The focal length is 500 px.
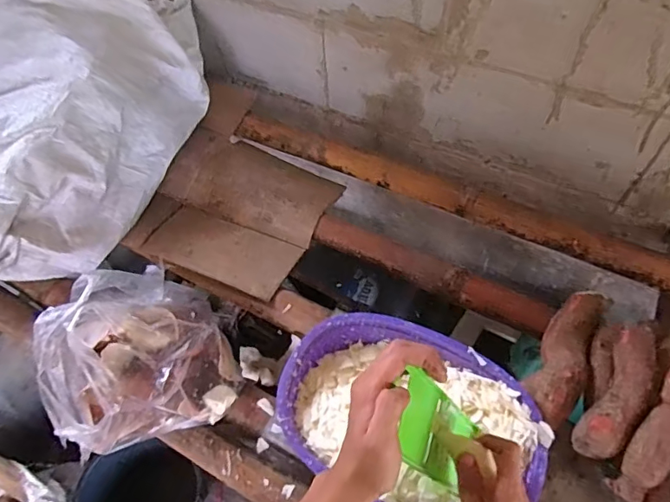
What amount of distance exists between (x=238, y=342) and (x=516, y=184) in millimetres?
639

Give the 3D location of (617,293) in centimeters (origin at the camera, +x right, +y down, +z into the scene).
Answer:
(58.3, 8.8, 103.5)

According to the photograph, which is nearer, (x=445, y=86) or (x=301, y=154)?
(x=445, y=86)

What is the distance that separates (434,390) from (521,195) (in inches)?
22.21

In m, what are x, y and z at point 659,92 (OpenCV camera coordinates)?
(0.430, -0.211, 0.668)

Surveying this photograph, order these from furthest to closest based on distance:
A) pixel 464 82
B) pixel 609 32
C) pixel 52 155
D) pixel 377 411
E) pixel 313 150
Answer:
pixel 313 150, pixel 464 82, pixel 52 155, pixel 609 32, pixel 377 411

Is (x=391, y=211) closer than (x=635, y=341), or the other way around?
(x=635, y=341)

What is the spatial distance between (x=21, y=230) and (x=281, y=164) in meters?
0.45

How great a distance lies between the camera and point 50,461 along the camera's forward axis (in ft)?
4.30

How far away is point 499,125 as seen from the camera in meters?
0.84

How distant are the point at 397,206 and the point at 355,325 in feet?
1.82

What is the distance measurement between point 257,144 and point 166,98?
19.1cm

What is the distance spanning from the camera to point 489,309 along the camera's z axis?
0.76 m

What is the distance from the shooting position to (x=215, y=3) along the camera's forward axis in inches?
37.23

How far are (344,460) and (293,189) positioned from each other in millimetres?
523

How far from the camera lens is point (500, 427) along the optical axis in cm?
57.7

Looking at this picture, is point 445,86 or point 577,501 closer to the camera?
point 577,501

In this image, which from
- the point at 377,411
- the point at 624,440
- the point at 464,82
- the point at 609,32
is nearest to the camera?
the point at 377,411

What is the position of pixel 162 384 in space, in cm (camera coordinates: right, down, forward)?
(-20.6, 16.0, 58.9)

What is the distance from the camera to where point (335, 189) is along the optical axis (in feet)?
2.97

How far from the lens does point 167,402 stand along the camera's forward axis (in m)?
0.61

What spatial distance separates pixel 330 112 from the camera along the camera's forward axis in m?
1.05

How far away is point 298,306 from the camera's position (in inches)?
29.36
